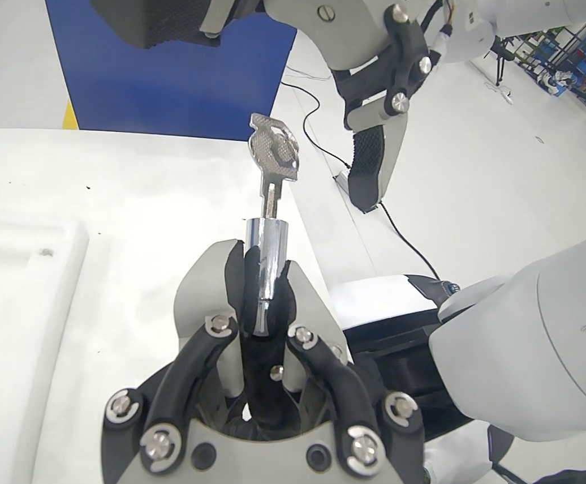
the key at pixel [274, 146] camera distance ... 12.5 cm
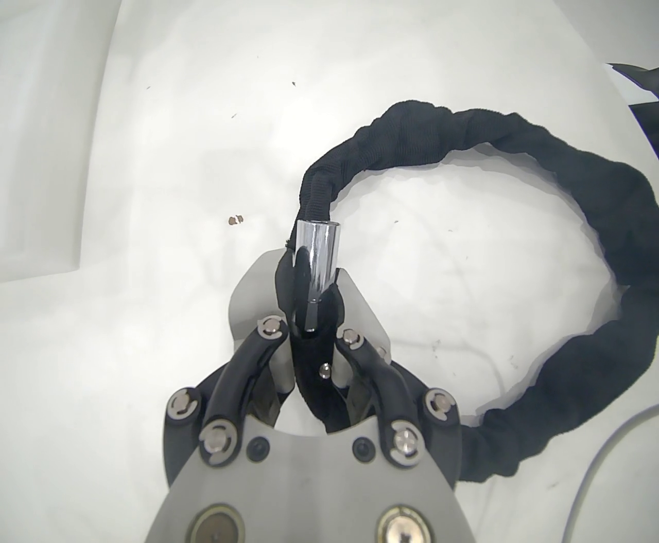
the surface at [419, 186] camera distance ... 14.5 cm
